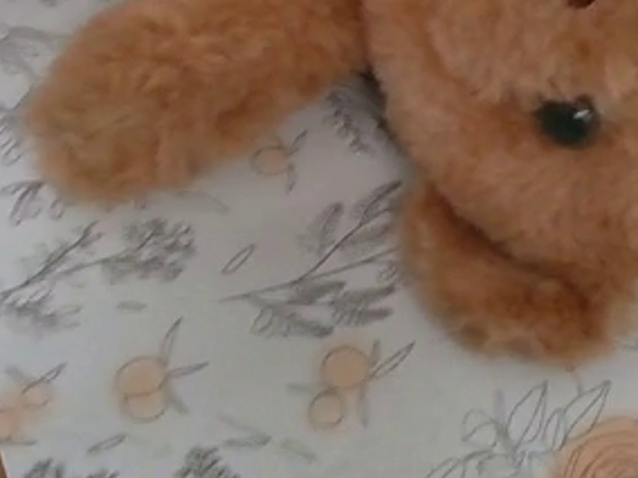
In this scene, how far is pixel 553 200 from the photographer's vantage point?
0.198 m

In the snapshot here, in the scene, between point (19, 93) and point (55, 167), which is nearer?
point (55, 167)

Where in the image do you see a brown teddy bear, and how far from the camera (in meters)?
(605, 41), 0.174 meters

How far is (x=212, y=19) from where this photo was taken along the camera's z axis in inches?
8.43

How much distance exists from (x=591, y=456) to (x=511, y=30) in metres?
0.109

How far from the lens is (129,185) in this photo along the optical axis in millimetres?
220

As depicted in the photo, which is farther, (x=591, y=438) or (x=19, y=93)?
(x=19, y=93)

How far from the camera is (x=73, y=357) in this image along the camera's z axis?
0.707 ft

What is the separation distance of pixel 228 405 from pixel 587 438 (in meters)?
0.088

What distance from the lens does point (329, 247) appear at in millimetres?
234

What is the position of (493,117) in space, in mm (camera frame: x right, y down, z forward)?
(39, -27, 195)

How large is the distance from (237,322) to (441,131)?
6.9cm

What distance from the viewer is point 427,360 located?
22.4cm

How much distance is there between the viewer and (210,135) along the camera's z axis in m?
0.218

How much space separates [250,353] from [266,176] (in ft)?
0.161

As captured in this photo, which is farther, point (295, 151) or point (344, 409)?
point (295, 151)

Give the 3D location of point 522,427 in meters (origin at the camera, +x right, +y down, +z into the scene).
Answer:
(0.050, 0.047, 0.220)

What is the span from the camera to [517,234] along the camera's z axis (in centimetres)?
20.8
